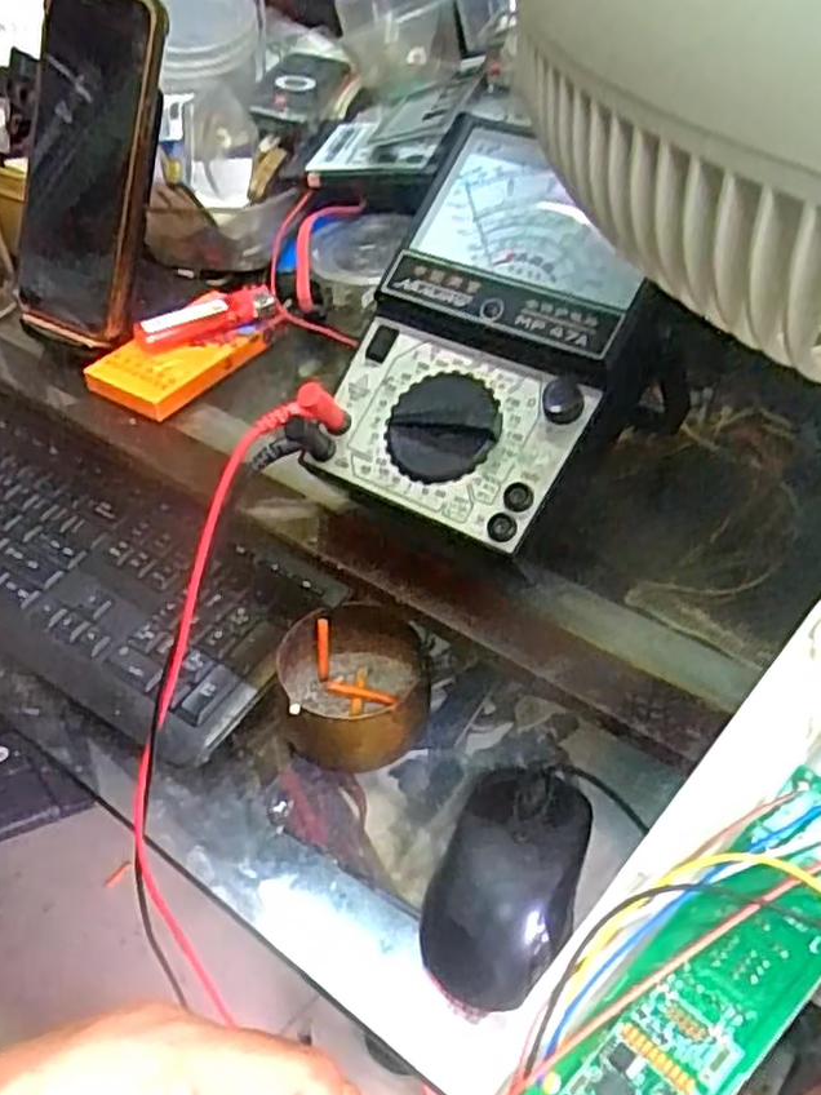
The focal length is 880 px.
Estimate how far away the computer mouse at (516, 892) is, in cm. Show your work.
Opposite edges: (559, 773), (458, 1005)
True size ≈ 11.1 cm
Size in the image = √((559 - 458)² + (1005 - 773)²) = 253 px
Depth = focal length × true size / size in the image = 880 × 11.1 / 253 = 38.6 cm
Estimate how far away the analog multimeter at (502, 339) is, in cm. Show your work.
Opposite edges: (534, 138), (339, 482)
True size ≈ 16.4 cm
Size in the image = √((534 - 339)² + (482 - 138)²) = 395 px
Depth = focal length × true size / size in the image = 880 × 16.4 / 395 = 36.5 cm
